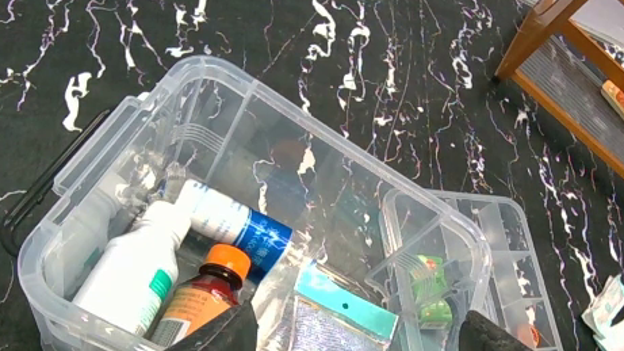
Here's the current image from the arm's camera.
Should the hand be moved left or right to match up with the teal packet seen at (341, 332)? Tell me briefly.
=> Left, judging by the image.
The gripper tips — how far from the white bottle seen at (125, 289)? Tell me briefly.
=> Around 19.7 cm, I'd say.
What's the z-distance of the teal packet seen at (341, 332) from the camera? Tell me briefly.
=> About 34.8 cm from the camera.
